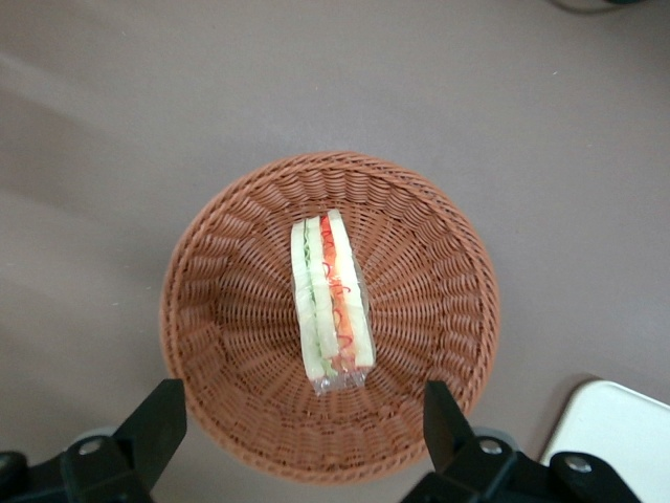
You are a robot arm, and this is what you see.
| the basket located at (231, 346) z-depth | 39.0 cm |
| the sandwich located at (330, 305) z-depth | 29.4 cm |
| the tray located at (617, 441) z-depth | 42.6 cm |
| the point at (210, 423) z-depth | 35.3 cm |
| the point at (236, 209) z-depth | 34.7 cm |
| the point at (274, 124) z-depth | 38.7 cm |
